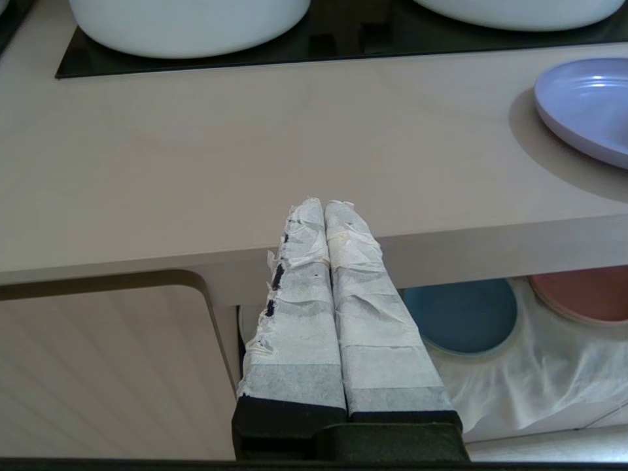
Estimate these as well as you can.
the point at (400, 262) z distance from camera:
0.381 m
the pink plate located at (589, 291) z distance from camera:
0.832 m
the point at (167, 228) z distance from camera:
0.345 m
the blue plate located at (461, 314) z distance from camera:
0.798 m
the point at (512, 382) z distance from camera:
0.762 m
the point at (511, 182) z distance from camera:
0.399 m
